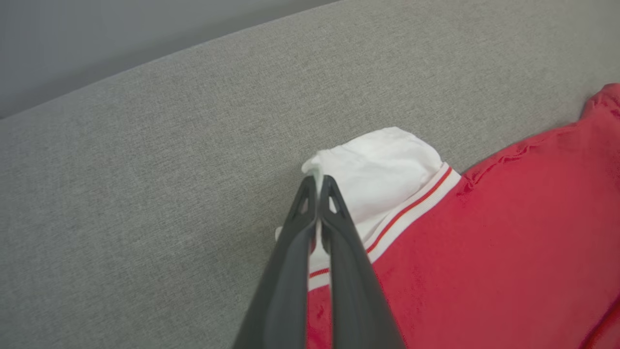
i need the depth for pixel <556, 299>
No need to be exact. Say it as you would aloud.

nineteen centimetres

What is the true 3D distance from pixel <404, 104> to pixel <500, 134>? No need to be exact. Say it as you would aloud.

ten centimetres

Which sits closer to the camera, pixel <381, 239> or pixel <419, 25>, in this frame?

pixel <381, 239>

